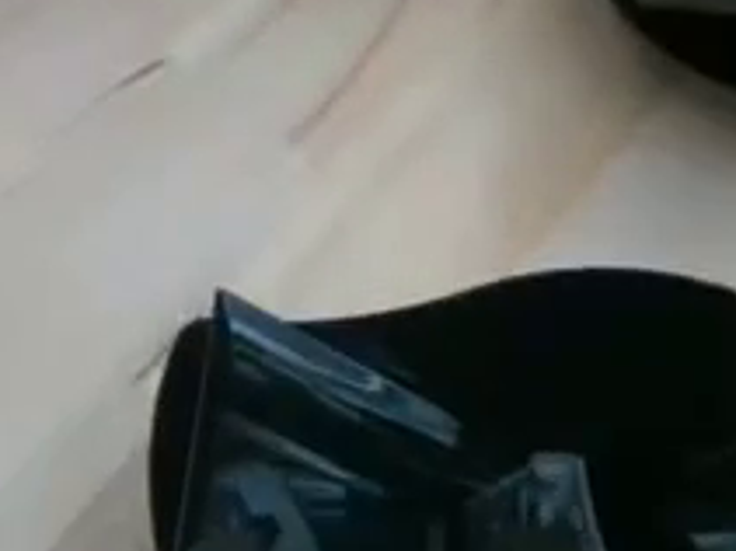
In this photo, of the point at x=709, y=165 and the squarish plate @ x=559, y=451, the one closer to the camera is the squarish plate @ x=559, y=451.
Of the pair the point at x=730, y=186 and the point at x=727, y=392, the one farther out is the point at x=730, y=186.
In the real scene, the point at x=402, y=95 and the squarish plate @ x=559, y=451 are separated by 10 cm, point to point.
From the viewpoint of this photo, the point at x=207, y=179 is 22 cm away.
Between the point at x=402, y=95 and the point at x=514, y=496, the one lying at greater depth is the point at x=402, y=95.
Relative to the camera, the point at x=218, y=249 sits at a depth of 22 cm.
